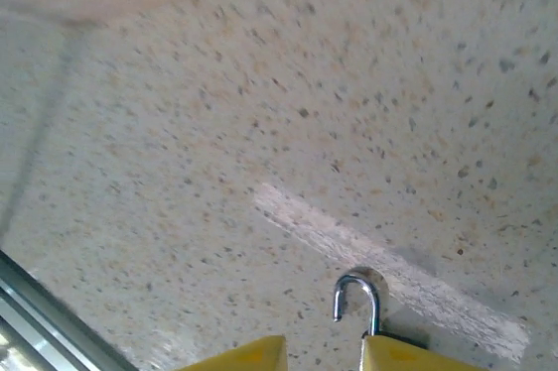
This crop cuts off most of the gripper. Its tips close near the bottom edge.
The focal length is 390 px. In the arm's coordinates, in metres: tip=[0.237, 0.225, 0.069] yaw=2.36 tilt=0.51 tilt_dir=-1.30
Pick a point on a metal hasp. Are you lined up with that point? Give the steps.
Metal hasp: pixel (351, 276)
Where the gripper would land: (395, 269)
Offset right in the image ≈ -0.017 m
Offset up in the image ≈ -0.004 m
Image right, in the arm's axes = (cos(yaw), sin(yaw)) = (cos(2.36), sin(2.36)) = (-0.710, 0.704)
Image up, in the arm's axes = (-sin(yaw), cos(yaw)) = (-0.704, -0.710)
Move = offset right × image right + offset up × image up = -0.017 × (-0.710, 0.704) + (-0.004) × (-0.704, -0.710) = (0.015, -0.009) m
Goal = tip + move = (0.237, 0.225) + (0.015, -0.009) = (0.252, 0.216) m
Length of the move = √(0.015² + (-0.009)²) = 0.017 m
Lined up (within 0.02 m)? 0.017 < 0.02, so yes
